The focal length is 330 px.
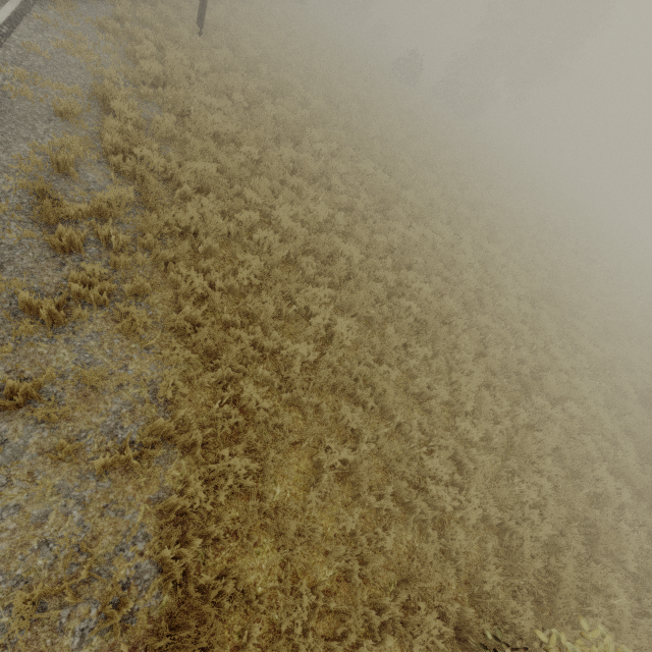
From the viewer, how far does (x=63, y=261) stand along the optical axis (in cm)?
502

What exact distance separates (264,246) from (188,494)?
504cm

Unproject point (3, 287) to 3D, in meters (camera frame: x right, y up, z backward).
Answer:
(-4.26, 0.50, -4.31)

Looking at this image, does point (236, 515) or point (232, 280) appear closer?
point (236, 515)

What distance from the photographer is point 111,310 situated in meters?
4.90

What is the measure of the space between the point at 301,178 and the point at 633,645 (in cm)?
1184

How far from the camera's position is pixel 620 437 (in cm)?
931

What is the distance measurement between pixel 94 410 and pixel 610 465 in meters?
10.9

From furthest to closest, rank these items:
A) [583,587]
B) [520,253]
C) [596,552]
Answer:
[520,253] → [596,552] → [583,587]

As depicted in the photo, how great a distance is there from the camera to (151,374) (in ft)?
15.2

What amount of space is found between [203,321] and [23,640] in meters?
3.79

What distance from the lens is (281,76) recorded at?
15.2m

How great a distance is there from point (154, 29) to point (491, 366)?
52.7ft

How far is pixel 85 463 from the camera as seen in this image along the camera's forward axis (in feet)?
12.1

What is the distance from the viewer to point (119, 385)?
434 cm

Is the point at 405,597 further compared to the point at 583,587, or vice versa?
the point at 583,587

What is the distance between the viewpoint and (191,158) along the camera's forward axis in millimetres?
8172

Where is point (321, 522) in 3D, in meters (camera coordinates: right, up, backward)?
(-0.06, -2.72, -4.52)

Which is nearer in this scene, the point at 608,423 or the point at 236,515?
the point at 236,515

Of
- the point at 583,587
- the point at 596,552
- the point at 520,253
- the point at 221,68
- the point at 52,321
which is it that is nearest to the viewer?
the point at 52,321

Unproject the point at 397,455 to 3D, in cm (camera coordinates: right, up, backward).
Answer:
(127, -229, -575)
